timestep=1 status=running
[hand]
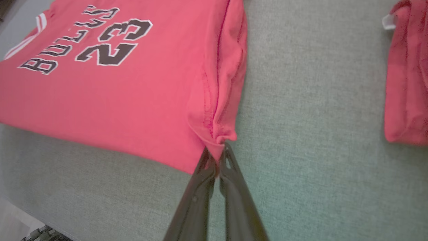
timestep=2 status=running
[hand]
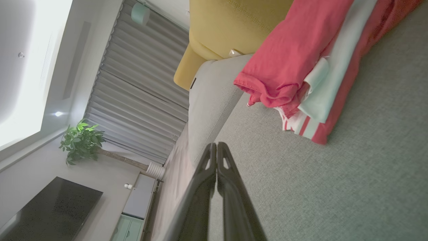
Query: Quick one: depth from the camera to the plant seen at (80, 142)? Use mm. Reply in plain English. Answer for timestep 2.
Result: 2913 millimeters.
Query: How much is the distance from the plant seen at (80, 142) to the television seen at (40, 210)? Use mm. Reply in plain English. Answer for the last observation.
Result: 1239 millimeters
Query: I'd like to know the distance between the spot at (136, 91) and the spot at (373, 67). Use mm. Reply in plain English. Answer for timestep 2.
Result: 4046 millimeters or so.
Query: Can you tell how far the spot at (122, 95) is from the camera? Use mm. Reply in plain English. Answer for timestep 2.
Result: The spot at (122, 95) sits about 3708 millimeters away.
